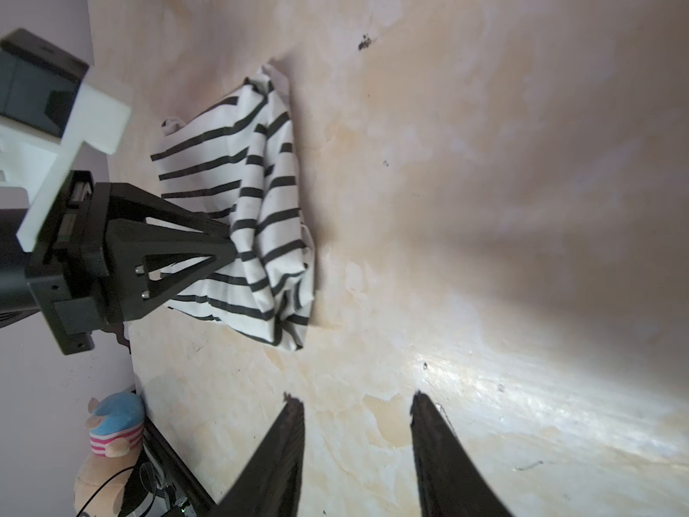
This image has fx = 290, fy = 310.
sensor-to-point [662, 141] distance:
8.3 cm
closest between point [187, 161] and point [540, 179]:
Point [540, 179]
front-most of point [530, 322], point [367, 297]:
Point [530, 322]
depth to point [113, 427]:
48.1 cm
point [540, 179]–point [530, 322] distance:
5.3 cm
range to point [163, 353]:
42.8 cm
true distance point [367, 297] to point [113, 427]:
53.7 cm
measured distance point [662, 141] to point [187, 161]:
30.8 cm
